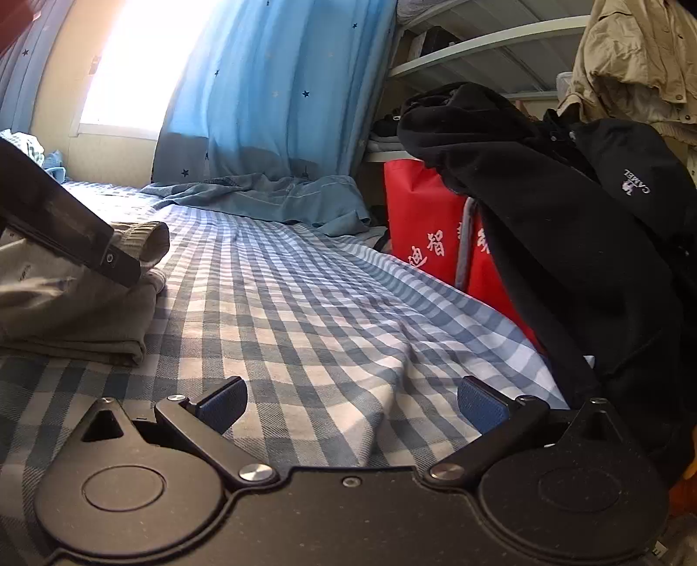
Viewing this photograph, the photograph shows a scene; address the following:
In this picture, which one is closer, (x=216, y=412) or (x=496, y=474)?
(x=496, y=474)

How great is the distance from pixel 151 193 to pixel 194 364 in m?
1.15

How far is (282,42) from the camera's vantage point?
115.1 centimetres

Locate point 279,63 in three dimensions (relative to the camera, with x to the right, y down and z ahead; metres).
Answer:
(-0.340, -1.097, 1.196)

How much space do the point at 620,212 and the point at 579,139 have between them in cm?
21.4

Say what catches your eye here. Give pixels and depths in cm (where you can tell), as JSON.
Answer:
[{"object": "crumpled blue cloth", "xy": [278, 196], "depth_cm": 124.3}, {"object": "bare sheet", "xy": [326, 305], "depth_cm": 38.2}, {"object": "blue curtain", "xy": [269, 87], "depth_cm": 123.6}, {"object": "pants", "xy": [73, 305]}, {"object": "red bag", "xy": [431, 231], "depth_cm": 55.0}]

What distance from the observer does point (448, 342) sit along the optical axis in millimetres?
360

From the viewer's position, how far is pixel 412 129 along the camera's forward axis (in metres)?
0.50

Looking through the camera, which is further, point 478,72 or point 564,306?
point 478,72

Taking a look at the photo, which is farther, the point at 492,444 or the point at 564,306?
the point at 564,306

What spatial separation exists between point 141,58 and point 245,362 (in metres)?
1.70

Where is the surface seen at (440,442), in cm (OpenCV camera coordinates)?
(5.3, 8.6, 17.9)

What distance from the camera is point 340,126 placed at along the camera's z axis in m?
1.35

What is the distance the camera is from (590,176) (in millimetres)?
365

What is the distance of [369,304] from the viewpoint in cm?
42.5

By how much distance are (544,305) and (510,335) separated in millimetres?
66

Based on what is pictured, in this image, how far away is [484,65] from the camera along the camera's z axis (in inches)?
38.03

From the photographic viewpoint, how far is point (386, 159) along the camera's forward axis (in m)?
1.26
